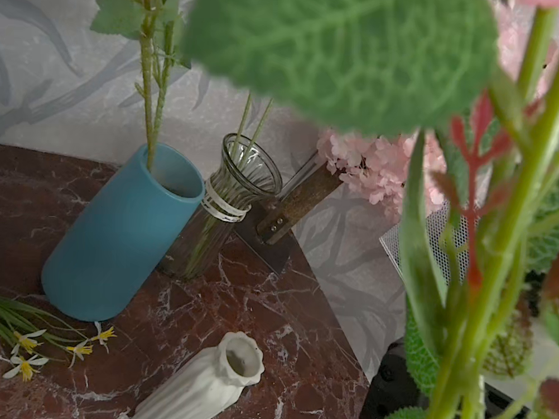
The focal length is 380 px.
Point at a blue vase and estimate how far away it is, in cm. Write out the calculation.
Pixel: (109, 253)
Opposite edges: (64, 313), (181, 154)
Size in pixels = sqrt((181 - 64)^2 + (313 - 154)^2) = 197 px
True size ≈ 22.0 cm
Distance from the camera = focal length * true size / size in pixels = 380 * 22.0 / 197 = 42.4 cm
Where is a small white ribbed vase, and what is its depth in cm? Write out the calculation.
Pixel: (201, 390)
Opposite edges: (178, 370), (212, 417)
Size in pixels = sqrt((212 - 178)^2 + (417 - 370)^2) = 58 px
True size ≈ 5.6 cm
Distance from the camera = focal length * true size / size in pixels = 380 * 5.6 / 58 = 36.7 cm
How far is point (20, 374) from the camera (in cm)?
38.2
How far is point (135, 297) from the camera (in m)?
0.522
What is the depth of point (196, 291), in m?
0.605
